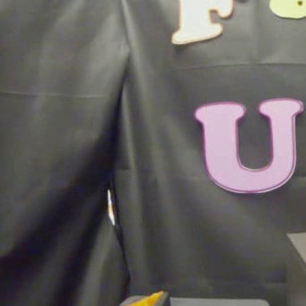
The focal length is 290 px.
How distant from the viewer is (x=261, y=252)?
2.395 ft

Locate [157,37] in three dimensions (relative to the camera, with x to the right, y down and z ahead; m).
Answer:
(-0.011, -0.438, 0.919)

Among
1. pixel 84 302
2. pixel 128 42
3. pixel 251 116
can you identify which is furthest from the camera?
pixel 128 42

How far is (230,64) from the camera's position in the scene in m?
0.820

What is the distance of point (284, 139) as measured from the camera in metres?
0.732

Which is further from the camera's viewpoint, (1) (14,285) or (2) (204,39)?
(2) (204,39)

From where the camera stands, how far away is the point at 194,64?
2.845 feet

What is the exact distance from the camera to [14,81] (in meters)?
0.615

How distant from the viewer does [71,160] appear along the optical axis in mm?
725

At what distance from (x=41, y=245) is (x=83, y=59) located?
1.863 feet

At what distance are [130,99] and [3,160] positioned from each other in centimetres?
44.7

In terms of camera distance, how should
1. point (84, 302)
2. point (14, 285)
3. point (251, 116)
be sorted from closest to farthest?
point (14, 285) < point (84, 302) < point (251, 116)

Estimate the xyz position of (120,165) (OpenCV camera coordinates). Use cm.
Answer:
(-9.5, 4.0, 85.2)

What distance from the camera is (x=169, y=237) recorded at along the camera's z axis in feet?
2.740

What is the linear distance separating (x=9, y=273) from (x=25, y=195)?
0.197m

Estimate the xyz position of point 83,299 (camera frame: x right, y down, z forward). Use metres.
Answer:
(-0.214, 0.421, 0.676)

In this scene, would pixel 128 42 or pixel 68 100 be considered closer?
pixel 68 100

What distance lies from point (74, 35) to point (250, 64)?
529 millimetres

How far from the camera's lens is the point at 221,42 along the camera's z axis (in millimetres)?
840

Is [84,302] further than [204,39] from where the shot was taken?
No

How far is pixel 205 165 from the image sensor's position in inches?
32.40

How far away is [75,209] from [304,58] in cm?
79.5

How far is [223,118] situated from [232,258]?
1.520 feet
